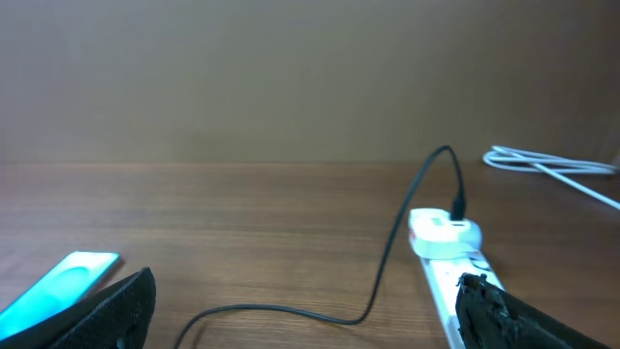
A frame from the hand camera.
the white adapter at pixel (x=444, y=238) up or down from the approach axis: down
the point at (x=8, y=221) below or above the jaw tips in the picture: above
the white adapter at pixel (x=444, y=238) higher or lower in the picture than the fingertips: higher
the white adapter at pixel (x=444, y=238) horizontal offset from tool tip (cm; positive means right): 14.2
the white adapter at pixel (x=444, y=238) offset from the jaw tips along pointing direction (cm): 19.8
